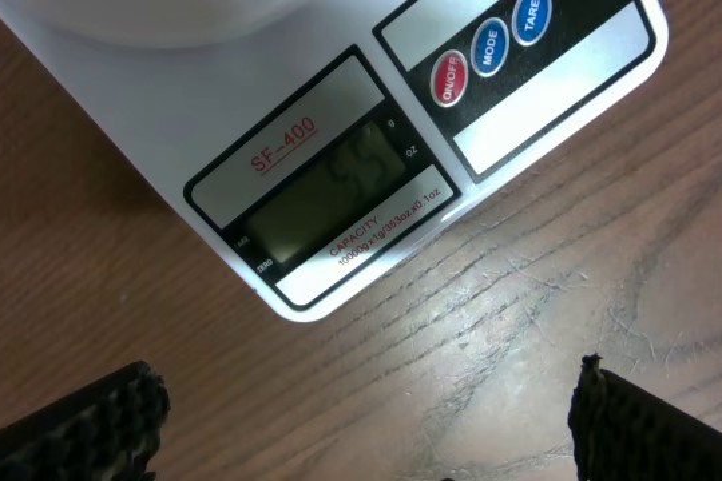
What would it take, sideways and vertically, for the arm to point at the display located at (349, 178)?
Left by 0.6cm; up by 3.0cm
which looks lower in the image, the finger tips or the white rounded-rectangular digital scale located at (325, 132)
The finger tips
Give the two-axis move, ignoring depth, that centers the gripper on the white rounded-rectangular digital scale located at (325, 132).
Left by 1.3cm; up by 4.4cm
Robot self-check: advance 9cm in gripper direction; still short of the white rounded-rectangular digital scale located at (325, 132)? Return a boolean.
False
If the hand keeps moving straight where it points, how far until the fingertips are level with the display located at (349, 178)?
5.9cm
